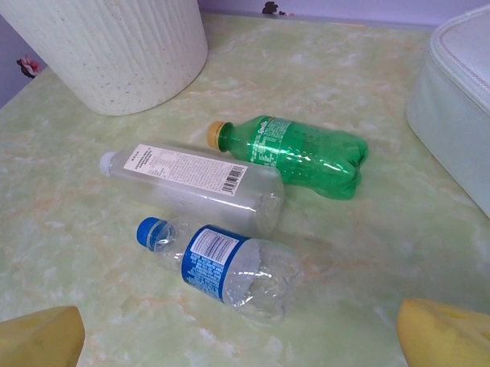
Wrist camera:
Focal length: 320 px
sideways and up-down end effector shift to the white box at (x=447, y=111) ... Right: 18.0 centimetres, up: 2.6 centimetres
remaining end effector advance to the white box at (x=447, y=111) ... 20.1 centimetres
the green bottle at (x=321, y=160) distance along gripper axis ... 19.0 centimetres
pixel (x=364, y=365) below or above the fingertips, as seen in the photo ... Below
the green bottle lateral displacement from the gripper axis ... Right: 7.5 centimetres
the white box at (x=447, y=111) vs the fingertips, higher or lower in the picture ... Higher
